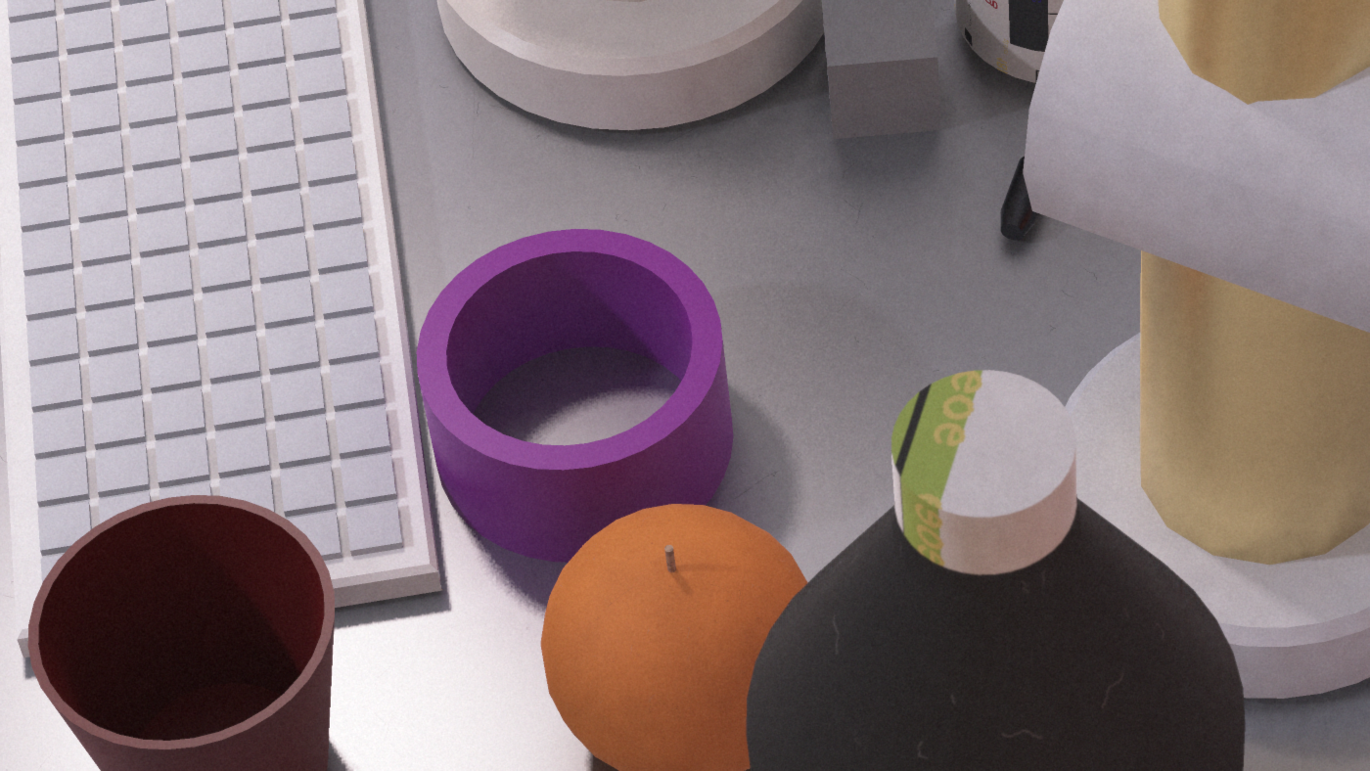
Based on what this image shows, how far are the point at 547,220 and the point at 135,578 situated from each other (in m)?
0.218

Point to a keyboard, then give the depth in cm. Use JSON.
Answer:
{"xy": [205, 282], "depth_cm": 140.5}

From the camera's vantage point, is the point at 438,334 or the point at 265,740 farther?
the point at 438,334

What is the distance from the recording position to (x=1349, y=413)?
1.236m

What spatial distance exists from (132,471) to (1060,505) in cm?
69.5

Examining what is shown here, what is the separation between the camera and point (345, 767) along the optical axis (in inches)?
51.42

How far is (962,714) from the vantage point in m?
0.726

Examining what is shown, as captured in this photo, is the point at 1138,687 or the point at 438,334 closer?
the point at 1138,687

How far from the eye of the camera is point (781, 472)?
1.361m

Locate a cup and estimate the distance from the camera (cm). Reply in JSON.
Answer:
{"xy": [190, 640], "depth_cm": 130.9}

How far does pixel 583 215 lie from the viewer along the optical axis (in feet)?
4.699

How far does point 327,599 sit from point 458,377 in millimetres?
134

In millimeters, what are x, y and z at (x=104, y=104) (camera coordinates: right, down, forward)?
(-194, -94, 1457)

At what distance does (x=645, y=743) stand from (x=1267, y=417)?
20.0 centimetres

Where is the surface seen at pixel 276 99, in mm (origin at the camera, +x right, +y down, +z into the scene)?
(-136, -95, 1452)

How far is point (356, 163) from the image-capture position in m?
1.435

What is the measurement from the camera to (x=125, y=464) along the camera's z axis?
4.468ft

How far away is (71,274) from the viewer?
141.2 cm

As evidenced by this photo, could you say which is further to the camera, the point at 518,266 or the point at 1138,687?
the point at 518,266
